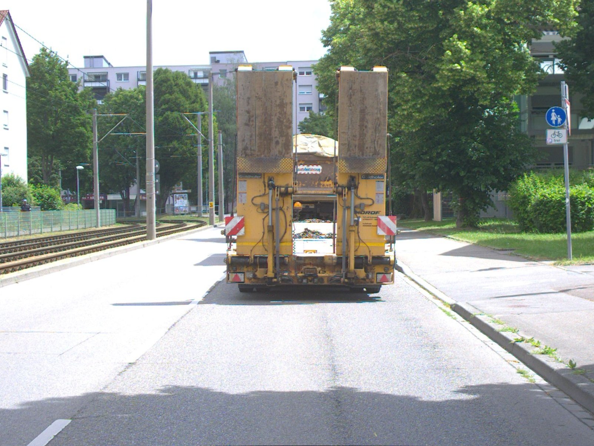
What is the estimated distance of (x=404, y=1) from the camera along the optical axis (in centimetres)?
5008

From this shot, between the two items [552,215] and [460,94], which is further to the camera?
[460,94]

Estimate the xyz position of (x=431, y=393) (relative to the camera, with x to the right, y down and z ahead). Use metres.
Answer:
(1.07, 1.34, 10.12)

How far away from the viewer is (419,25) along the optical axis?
4877cm

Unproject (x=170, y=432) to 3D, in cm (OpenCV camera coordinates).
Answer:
(-83, 137, 837)

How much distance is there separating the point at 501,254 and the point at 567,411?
22.6 meters

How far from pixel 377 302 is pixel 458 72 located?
94.8 feet

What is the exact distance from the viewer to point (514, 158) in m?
50.2

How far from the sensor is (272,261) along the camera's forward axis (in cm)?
1859

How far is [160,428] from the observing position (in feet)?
27.9

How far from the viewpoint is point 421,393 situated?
33.6 feet

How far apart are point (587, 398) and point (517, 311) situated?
6.76 m

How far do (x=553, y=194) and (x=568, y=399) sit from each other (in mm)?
34748

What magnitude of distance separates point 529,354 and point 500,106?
141 ft

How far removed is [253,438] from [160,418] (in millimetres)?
901

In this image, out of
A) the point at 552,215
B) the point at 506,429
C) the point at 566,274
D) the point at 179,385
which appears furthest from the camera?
the point at 552,215

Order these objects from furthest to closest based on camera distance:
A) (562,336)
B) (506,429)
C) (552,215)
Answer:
(552,215) → (562,336) → (506,429)

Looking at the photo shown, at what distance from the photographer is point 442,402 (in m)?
9.70

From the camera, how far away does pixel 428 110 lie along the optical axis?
49.2 meters

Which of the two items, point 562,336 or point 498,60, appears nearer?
point 562,336

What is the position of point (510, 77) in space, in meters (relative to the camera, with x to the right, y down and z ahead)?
(8.12, -5.50, 48.28)

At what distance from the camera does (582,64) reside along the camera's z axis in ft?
175

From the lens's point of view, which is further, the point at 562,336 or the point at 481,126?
the point at 481,126
